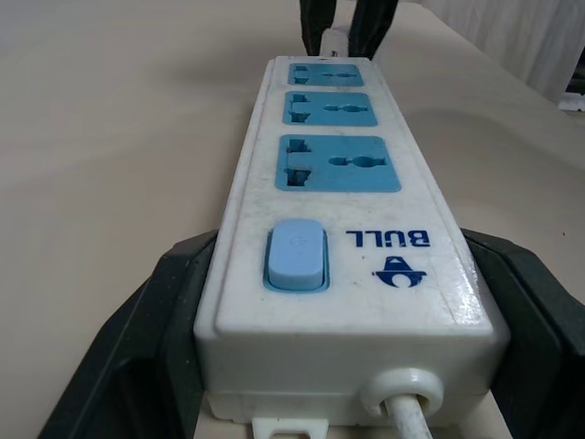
Q: What's the depth to the long white plastic power strip at (344, 263)?
A: In this image, the depth of the long white plastic power strip at (344, 263) is roughly 0.081 m.
Q: The long white plastic power strip at (344, 263) from the point at (512, 41), distance?
A: The actual distance between the long white plastic power strip at (344, 263) and the point at (512, 41) is close to 1.351 m.
Q: Estimate depth: the point at (501, 8).
A: Looking through the camera, the point at (501, 8) is about 1.080 m away.
Q: In this picture, how far from the camera is the point at (539, 40)?
A: Judging by eye, the point at (539, 40) is 1.150 m from the camera.
